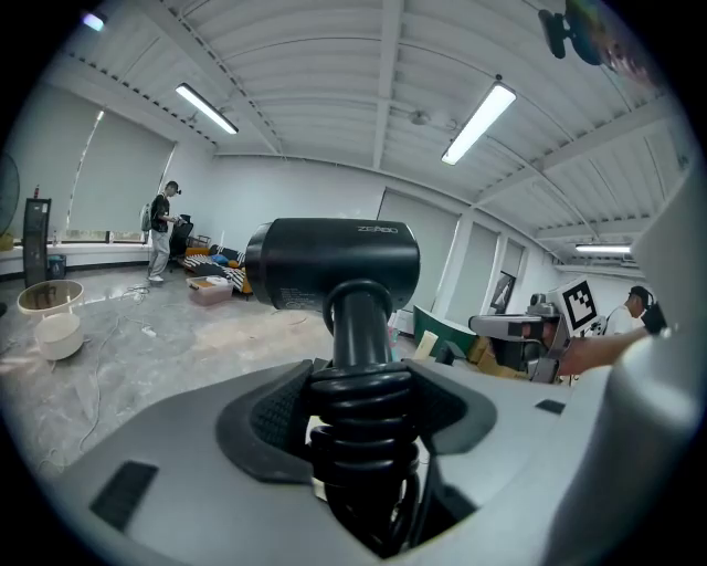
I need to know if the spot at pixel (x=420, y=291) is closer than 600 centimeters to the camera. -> yes
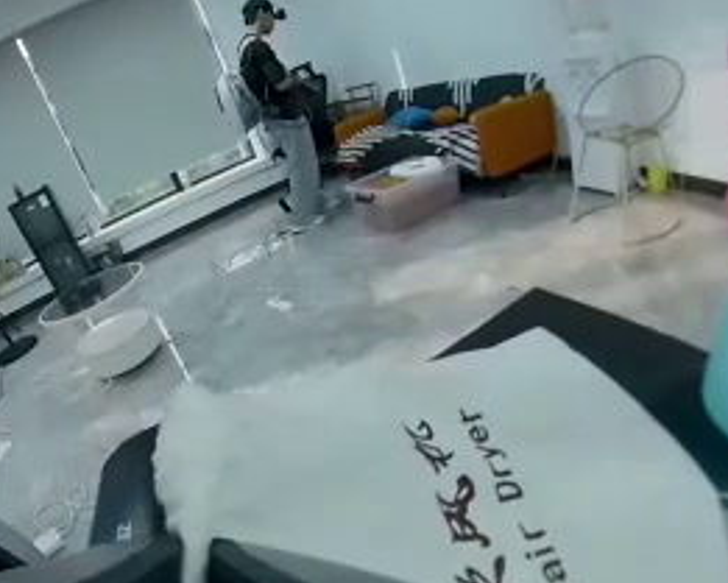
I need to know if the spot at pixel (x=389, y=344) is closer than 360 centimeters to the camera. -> yes
